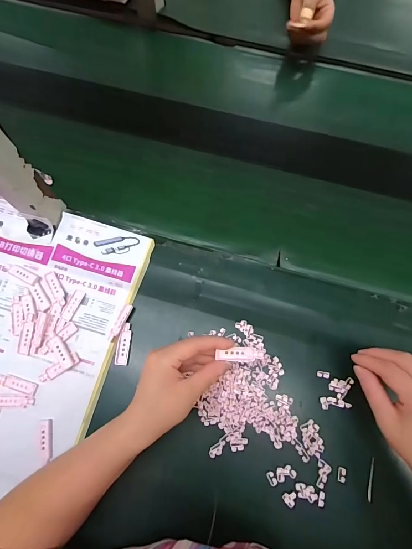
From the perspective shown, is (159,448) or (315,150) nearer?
(159,448)

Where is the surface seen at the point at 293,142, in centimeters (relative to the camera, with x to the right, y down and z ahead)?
(18.3, -27.7, 66.5)

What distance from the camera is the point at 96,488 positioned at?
1.079 feet

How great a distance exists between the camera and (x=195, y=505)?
1.207 ft

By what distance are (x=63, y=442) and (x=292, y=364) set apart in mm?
303

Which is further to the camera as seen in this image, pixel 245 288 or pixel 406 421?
pixel 245 288

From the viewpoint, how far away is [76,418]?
0.400m

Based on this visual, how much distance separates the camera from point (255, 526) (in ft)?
1.193

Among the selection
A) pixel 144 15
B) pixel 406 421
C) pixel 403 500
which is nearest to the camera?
pixel 406 421

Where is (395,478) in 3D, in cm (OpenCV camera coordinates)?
(22.4, 24.2, 37.5)

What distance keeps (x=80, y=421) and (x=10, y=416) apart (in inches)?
3.51

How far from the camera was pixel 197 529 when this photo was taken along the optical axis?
360 millimetres

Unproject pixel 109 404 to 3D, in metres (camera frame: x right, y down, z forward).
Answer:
(-0.124, 0.168, 0.408)

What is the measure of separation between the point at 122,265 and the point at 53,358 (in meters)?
0.151

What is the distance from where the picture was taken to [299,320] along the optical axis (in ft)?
1.374

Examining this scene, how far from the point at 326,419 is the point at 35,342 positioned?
15.35 inches

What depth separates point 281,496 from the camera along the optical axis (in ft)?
1.227

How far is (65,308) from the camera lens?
43.4 centimetres

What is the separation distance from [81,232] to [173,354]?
0.246 meters

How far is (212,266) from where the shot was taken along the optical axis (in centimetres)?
44.9

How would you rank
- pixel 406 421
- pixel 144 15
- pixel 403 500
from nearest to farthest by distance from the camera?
pixel 406 421, pixel 403 500, pixel 144 15

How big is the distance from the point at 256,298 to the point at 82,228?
269 mm

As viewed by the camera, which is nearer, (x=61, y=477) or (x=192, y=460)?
(x=61, y=477)
